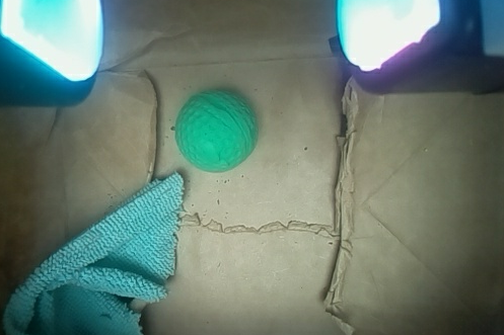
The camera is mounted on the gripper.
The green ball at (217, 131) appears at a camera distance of 0.156 m.
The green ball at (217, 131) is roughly 0.041 m across.
